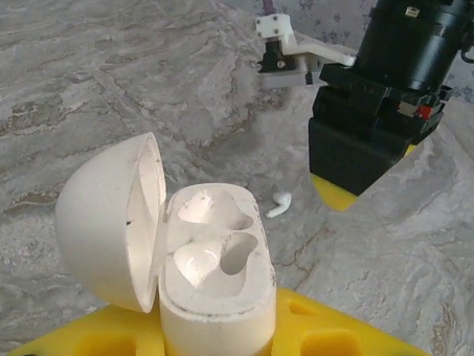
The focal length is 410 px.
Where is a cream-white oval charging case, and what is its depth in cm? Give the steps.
Location: (204, 248)
Edge pixels: (90, 160), (270, 344)
Size in pixels = √((270 − 90)² + (344 − 160)²) = 257 px
Real size ≈ 4.4 cm
Depth = focal length × real size ÷ size in pixels = 410 × 4.4 ÷ 257 = 7.0 cm
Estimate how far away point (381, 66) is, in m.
0.253
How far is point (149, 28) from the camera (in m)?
0.556
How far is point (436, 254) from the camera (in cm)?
36.3
